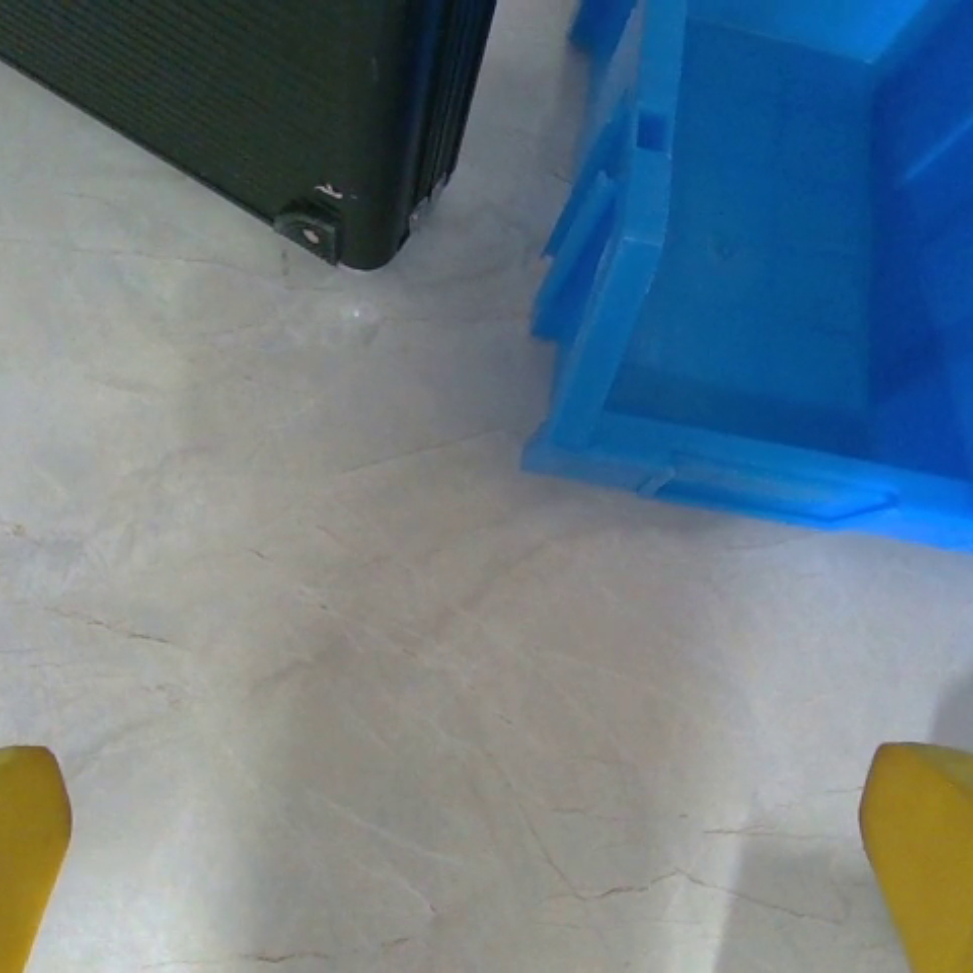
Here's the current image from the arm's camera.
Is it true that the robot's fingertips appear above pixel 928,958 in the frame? Yes.
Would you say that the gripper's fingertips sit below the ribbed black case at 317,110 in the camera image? Yes.
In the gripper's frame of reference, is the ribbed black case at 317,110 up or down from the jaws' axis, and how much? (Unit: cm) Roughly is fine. Go 7 cm up.
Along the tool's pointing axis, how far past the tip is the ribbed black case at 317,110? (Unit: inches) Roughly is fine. The ribbed black case at 317,110: 6 in.
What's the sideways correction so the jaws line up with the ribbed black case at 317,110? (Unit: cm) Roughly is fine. 4 cm to the left or so.
